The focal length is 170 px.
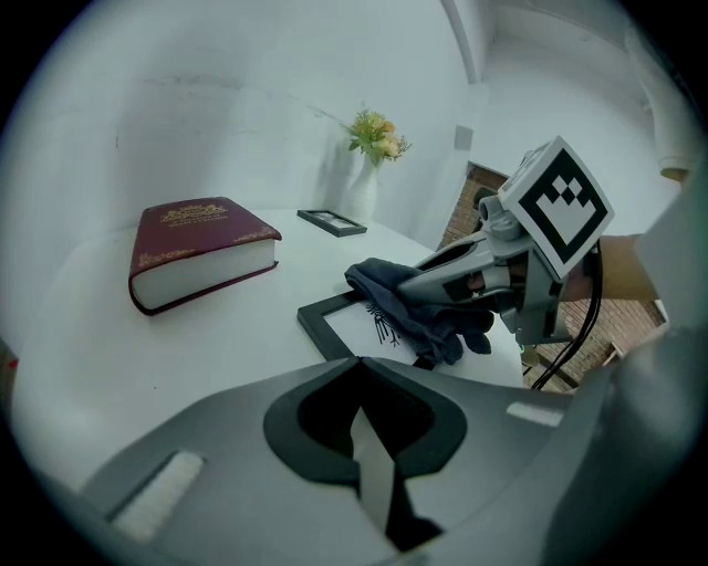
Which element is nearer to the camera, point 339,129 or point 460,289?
point 460,289

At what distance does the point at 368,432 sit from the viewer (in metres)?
0.098

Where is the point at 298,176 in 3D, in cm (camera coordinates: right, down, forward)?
(-15.8, -28.6, 40.1)

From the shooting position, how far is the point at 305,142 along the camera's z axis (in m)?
0.354

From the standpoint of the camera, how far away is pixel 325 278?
0.697ft

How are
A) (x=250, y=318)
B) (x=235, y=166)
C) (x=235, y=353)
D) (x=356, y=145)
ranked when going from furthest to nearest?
(x=356, y=145) > (x=235, y=166) > (x=250, y=318) > (x=235, y=353)

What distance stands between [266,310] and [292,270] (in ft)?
0.246

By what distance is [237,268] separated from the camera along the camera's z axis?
153 mm

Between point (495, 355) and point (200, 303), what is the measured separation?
1.089 ft

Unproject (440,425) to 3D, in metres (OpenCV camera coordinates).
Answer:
(0.028, 0.048, 0.042)

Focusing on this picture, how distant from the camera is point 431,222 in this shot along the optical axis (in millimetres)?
1529

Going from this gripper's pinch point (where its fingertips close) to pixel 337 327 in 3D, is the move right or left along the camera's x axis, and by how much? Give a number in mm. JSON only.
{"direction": "left", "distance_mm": 24}

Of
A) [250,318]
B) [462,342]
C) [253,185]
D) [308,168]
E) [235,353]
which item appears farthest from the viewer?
[308,168]

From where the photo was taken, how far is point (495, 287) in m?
0.109

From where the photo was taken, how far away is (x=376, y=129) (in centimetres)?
31.9

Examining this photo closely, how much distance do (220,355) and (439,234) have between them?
1889mm

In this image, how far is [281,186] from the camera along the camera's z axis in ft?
1.253

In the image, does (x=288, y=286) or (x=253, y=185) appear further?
(x=253, y=185)

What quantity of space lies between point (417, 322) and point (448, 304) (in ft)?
0.112

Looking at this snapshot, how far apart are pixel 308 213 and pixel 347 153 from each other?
28.1 cm

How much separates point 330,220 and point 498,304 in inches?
14.99

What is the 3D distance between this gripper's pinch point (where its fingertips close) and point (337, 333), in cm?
3.7

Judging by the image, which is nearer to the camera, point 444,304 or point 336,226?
point 444,304

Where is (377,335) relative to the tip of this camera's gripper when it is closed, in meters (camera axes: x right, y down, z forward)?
(0.012, -0.003, 0.037)

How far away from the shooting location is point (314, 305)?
148mm

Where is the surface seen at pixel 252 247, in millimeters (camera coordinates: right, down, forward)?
(-108, -35, 157)

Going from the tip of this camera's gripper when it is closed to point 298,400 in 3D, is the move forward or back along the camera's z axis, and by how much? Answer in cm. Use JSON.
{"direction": "back", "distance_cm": 5.7}
